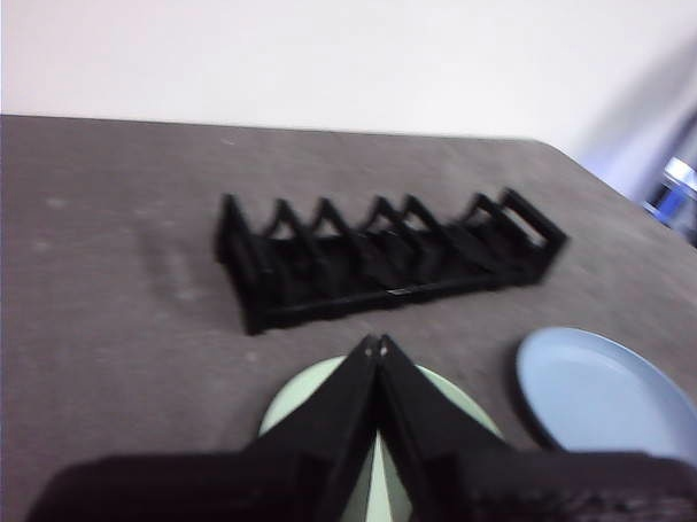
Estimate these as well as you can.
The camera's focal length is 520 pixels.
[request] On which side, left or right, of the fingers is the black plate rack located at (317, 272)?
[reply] Left.
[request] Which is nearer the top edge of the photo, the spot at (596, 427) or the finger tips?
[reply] The finger tips.
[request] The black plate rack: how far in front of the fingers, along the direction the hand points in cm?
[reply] 32.1 centimeters.
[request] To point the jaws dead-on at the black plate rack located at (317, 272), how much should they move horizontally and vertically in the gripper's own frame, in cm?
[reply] Left 5.4 centimeters, then down 11.6 centimeters.
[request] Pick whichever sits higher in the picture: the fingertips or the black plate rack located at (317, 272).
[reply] The black plate rack located at (317, 272).
